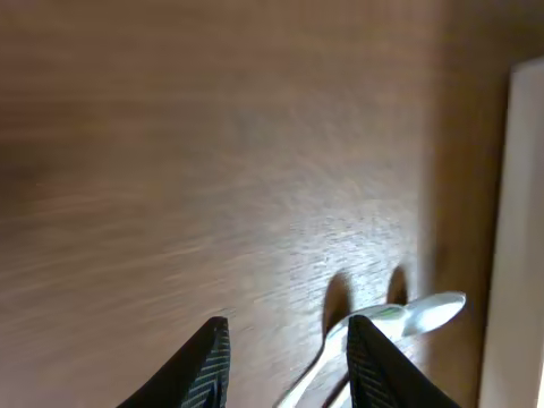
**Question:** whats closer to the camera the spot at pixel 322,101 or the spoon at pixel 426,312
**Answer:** spot at pixel 322,101

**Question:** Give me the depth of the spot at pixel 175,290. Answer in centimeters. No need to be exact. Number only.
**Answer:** 13

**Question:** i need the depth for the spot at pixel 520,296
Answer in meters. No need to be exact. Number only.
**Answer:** 0.21

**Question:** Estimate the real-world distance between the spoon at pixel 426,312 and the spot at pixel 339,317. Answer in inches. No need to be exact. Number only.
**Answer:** 2

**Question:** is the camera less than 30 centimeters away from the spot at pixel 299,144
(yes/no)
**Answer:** Yes

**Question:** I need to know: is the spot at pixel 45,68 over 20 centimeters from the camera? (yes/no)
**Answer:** No

